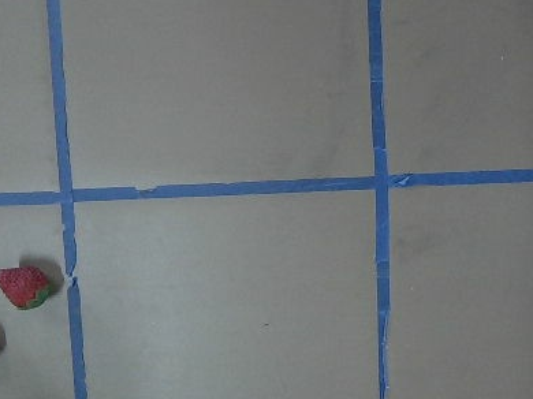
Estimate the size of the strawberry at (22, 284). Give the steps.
Real size ≈ 3.1 cm
Endpoints: (20, 266), (26, 307)
Apparent size = sqrt((26 - 20)^2 + (307 - 266)^2) = 41 px
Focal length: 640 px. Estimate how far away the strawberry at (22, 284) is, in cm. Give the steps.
Distance = focal length * real size / apparent size = 640 * 3.1 / 41 = 48.4 cm
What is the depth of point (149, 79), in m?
0.481
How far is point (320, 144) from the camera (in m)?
0.484
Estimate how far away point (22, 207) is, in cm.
49.3
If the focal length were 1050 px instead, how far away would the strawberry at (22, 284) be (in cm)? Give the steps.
Distance = focal length * real size / apparent size = 1050 * 3.1 / 41 = 79.4 cm
